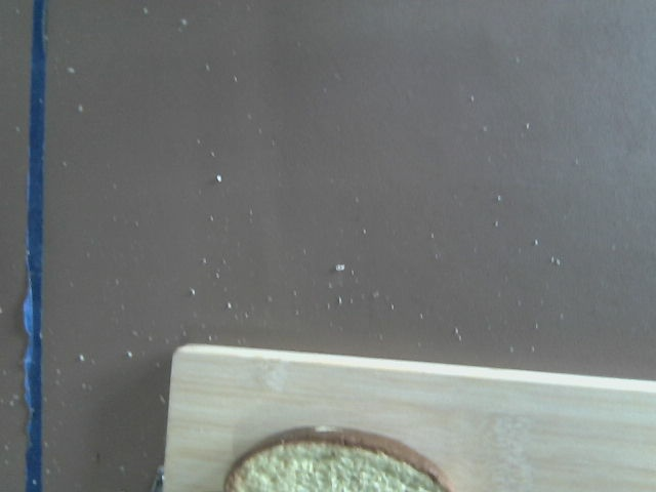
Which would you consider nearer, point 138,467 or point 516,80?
point 516,80

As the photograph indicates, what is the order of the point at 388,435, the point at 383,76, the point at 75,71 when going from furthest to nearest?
the point at 75,71, the point at 383,76, the point at 388,435

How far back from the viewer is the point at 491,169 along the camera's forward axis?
0.781ft

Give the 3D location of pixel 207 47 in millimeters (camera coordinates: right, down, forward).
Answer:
(-67, -109, 262)

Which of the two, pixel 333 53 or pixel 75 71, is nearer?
pixel 333 53

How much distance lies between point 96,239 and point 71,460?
12.5 centimetres

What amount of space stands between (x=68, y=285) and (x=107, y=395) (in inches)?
2.58

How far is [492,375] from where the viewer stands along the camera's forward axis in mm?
221

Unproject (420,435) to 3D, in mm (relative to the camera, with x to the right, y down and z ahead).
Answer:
(43, 89, 222)

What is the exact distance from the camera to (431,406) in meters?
0.222

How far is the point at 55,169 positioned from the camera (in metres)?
0.272

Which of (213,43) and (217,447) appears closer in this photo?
(217,447)

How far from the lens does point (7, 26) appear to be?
280 mm

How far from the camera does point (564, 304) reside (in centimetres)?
23.1

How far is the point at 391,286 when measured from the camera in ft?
0.796

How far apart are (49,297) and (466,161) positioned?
242 millimetres

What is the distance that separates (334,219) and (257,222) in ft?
0.136

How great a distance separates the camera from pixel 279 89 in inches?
10.04

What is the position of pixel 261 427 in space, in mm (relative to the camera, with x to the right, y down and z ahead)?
(-33, 90, 232)

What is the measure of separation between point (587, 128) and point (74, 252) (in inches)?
11.05

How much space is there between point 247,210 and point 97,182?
0.089 meters

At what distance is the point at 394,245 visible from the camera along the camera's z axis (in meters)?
0.243

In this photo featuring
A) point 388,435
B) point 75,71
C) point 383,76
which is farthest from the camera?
point 75,71
